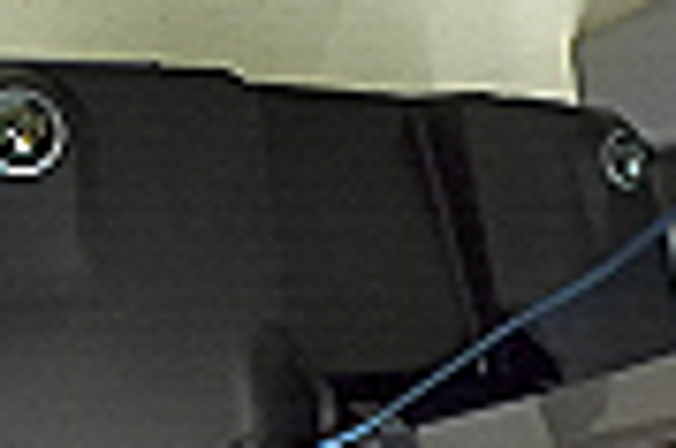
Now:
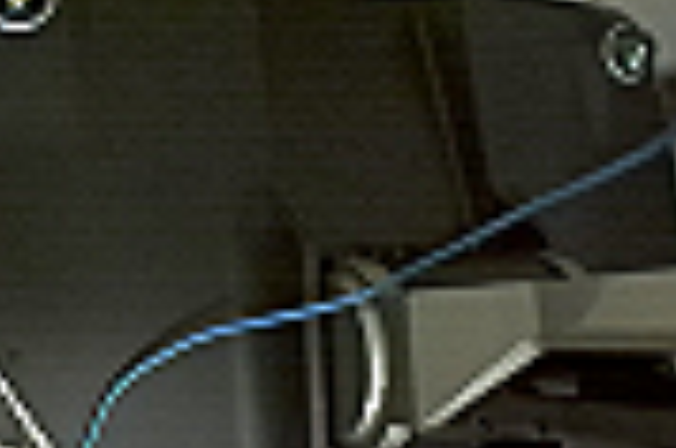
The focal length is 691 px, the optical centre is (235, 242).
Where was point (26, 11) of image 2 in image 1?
[32, 155]
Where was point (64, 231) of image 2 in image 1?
[73, 384]
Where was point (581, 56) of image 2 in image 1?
[581, 164]
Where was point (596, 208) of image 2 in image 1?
[599, 316]
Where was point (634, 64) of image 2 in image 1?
[633, 170]
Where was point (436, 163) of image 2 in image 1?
[441, 274]
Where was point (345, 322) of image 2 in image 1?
out of view
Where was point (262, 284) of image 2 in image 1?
[276, 430]
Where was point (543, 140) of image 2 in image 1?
[545, 249]
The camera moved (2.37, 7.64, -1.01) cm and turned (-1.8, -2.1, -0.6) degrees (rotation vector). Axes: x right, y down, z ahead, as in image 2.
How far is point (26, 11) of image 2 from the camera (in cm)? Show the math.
Same point in image 1: (32, 155)
Lens distortion: small
With the camera's turn undone = (32, 155) rotated by (1.8, 2.1, 0.6) degrees = (59, 132)
Shift in y = 132 - 11 = 121 px
Pixels from centre = 132 - 242 = -110 px
Depth = (focal length * move down - pixels from centre * move ahead) / shift = (691 * 7.64 - (-110) * (-1.01)) / 121 = (5279.24 - 111.1) / 121 = 5168.14 / 121 = 42.7 cm
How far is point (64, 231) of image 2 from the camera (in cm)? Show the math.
Same point in image 1: (73, 384)
Lens distortion: small
With the camera's turn undone = (73, 384) rotated by (1.8, 2.1, 0.6) degrees = (99, 359)
Shift in y = 359 - 231 = 128 px
Pixels from centre = 359 - 242 = 117 px
Depth = (focal length * move down - pixels from centre * move ahead) / shift = (691 * 7.64 - 117 * (-1.01)) / 128 = (5279.24 - (-118.17)) / 128 = 5397.41 / 128 = 42.2 cm
